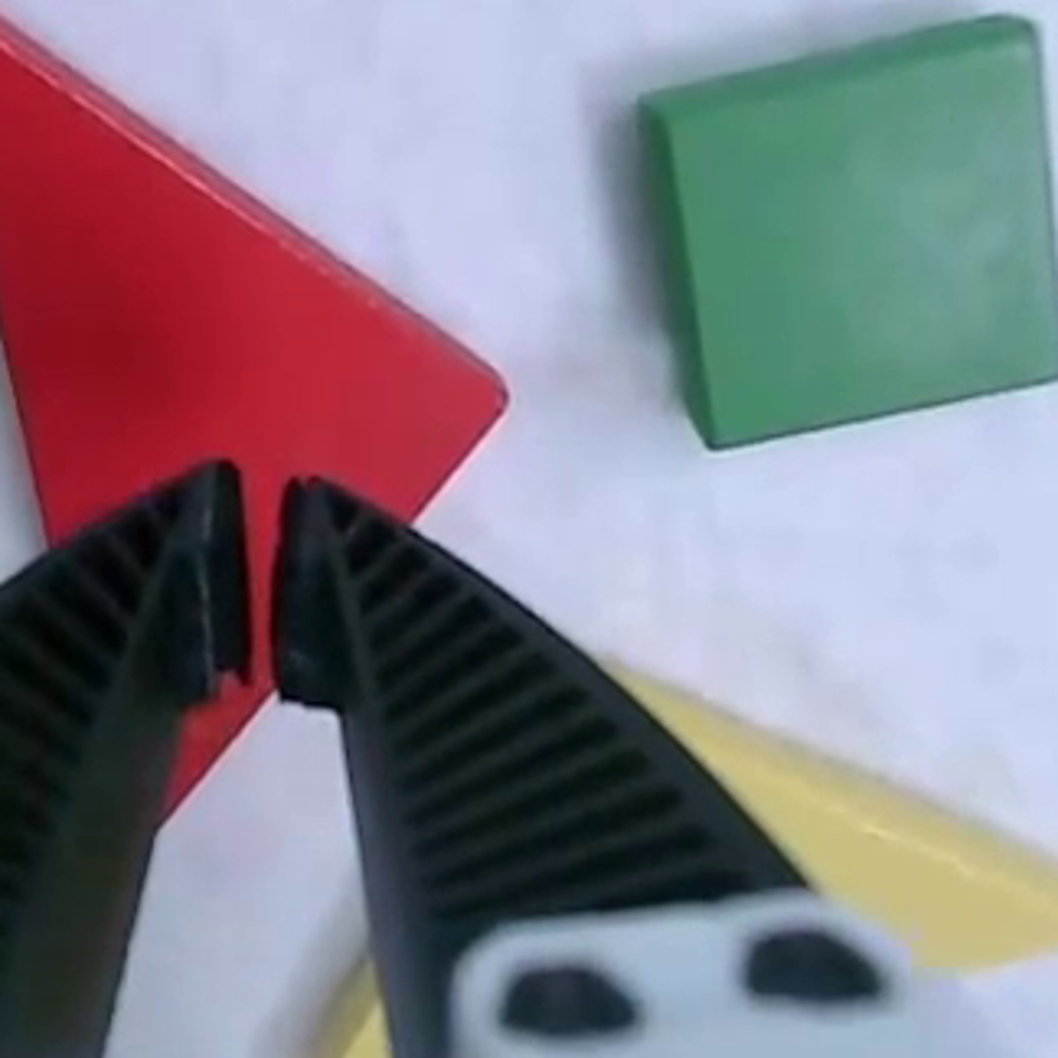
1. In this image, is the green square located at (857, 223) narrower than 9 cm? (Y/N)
Y
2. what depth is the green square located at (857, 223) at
That's 0.139 m.
